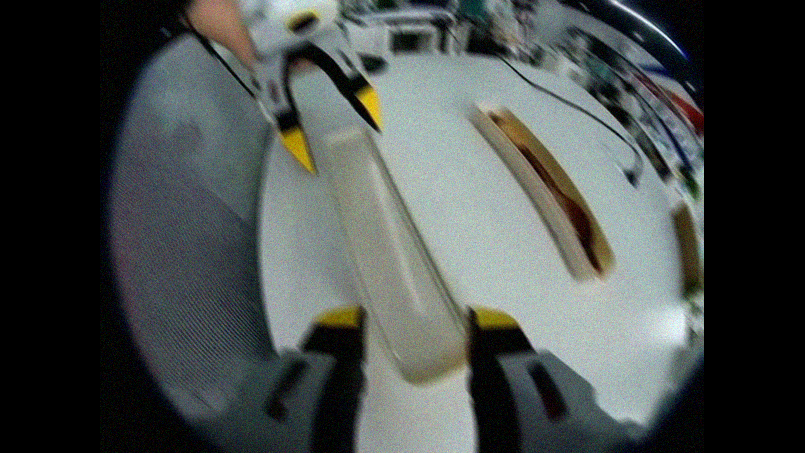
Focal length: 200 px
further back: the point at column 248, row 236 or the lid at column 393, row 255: the point at column 248, row 236
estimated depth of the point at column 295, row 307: 4.8 in
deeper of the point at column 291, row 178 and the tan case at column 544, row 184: the point at column 291, row 178
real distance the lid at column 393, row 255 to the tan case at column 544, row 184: 5.8 in
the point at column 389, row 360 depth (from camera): 4.3 in
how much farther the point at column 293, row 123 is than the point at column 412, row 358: 1.3 in
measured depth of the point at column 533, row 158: 7.2 in
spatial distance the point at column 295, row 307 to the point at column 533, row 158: 10.5 in
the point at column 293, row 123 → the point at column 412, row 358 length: 8.3 in
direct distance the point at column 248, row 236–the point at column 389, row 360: 7.6 in
